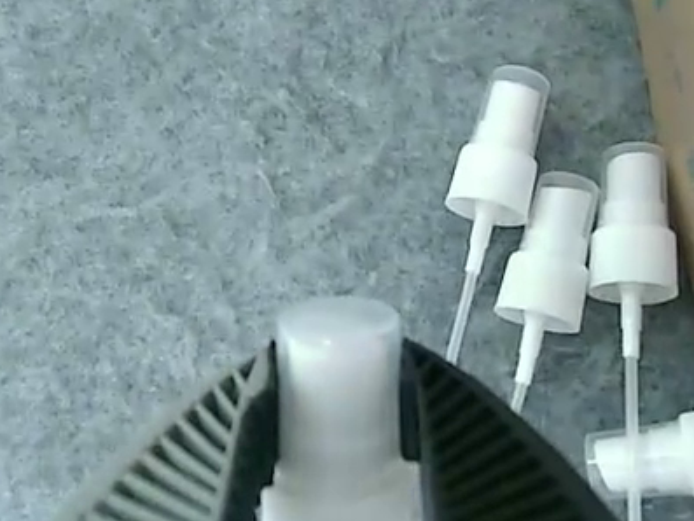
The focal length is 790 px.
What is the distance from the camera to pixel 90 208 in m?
0.242

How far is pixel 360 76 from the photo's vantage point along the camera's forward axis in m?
0.234

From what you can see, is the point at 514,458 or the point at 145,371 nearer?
the point at 514,458

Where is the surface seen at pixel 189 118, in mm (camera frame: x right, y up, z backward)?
(-47, 43, -242)

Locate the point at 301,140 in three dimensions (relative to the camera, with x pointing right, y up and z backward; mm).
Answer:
(-13, 35, -234)

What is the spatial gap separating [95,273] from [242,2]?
0.093 m

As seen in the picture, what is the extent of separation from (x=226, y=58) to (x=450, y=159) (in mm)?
75

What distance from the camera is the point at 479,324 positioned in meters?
0.216

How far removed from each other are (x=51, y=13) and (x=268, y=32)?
0.071 metres

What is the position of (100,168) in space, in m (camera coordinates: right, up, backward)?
(-0.074, 0.028, -0.244)

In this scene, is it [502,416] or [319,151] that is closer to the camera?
[502,416]

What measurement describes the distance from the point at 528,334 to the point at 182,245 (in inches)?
4.10

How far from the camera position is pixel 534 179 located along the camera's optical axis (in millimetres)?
205

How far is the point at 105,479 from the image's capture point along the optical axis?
0.322 ft

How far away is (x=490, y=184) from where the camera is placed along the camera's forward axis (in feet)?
0.667

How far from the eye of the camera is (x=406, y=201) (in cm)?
22.6

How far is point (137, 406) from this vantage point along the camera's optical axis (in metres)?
0.229

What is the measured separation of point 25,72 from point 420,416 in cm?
19.7

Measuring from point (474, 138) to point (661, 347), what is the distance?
75mm

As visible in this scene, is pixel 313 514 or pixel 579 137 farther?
pixel 579 137

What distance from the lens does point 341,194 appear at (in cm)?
22.9
